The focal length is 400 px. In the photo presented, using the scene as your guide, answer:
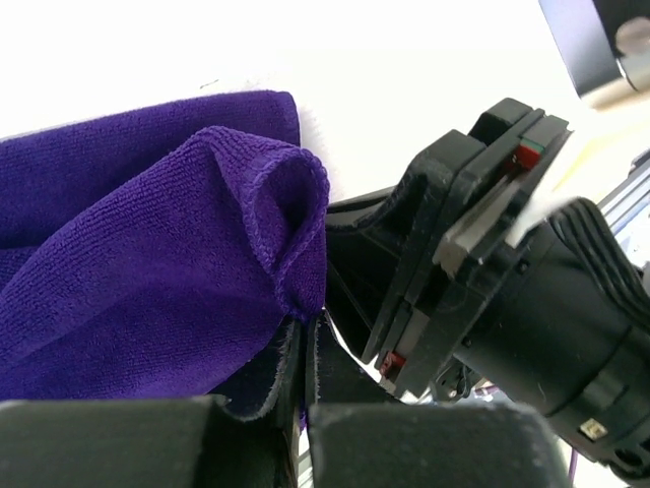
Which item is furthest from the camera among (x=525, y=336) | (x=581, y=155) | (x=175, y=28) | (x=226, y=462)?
(x=175, y=28)

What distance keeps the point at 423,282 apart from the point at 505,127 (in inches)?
2.04

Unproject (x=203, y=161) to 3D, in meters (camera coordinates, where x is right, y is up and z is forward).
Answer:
(-0.040, 0.027, 0.124)

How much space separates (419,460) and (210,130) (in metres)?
0.12

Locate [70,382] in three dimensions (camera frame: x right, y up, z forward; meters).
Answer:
(-0.098, -0.051, 0.146)

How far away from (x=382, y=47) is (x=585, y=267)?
0.14m

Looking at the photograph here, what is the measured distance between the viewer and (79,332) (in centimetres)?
14.3

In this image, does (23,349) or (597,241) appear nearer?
(597,241)

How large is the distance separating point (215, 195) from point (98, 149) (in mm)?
51

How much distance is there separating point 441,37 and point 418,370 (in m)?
0.17

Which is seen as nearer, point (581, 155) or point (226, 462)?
point (226, 462)

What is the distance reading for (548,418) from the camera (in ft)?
0.38

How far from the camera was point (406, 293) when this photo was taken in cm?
12.7

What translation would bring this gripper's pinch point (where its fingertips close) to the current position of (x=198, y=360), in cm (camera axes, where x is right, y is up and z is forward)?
(-4.4, -2.0, 0.7)

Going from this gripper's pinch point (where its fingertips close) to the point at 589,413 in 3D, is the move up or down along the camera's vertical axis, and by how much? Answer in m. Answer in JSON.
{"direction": "down", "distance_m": 0.021}

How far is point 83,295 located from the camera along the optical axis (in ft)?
0.42

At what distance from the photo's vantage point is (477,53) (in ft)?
0.76

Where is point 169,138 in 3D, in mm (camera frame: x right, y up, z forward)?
(-63, 42, 152)

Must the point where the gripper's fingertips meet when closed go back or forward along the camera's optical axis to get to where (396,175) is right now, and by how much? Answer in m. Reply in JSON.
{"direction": "forward", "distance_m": 0.089}

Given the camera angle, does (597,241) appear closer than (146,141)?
Yes

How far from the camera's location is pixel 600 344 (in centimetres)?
10.4

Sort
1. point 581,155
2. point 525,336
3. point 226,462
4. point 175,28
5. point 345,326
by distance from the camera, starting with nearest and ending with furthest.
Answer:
point 226,462, point 581,155, point 525,336, point 175,28, point 345,326

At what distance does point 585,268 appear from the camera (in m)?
0.11

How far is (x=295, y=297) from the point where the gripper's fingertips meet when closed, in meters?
0.02

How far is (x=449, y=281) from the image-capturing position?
104 mm

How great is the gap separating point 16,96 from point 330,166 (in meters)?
0.13

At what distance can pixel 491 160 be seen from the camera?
0.10 metres
